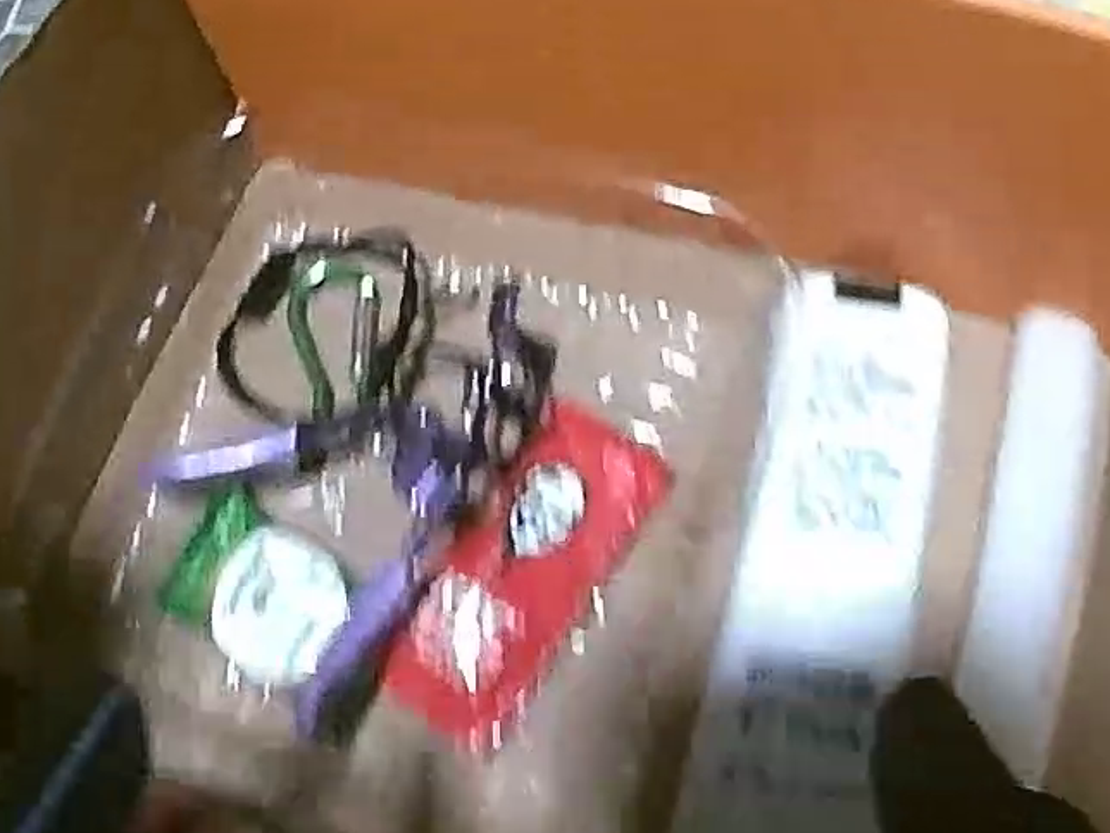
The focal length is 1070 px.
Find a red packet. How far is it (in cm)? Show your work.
Position in the image: (573, 499)
Endpoints: (427, 718), (616, 432)
Size in pixels = sqrt((616 - 427)^2 + (718 - 432)^2) = 343 px
Physical size: about 7.4 cm
Distance = focal length * physical size / size in pixels = 1070 * 7.4 / 343 = 23.1 cm
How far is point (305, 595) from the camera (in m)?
0.226
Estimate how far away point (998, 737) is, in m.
0.189
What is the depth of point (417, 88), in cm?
24.1
